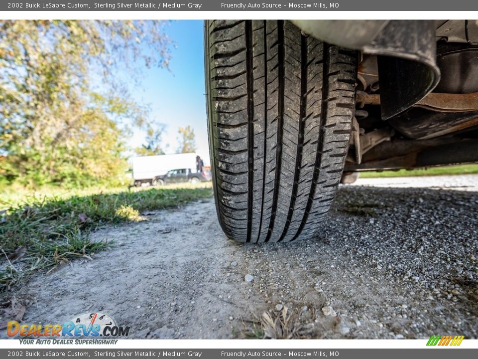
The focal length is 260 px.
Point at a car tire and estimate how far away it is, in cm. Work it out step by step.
Pixel: (276, 126)
Edges: (275, 21), (278, 241)
Span in the image = √((278 - 275)² + (241 - 21)²) = 220 px
Real span ≈ 35.0 cm
Distance = focal length · real span / span in the image = 260 · 35.0 / 220 = 41.4 cm
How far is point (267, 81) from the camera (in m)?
0.39
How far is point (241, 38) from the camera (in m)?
0.37
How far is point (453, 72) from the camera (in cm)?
40.5
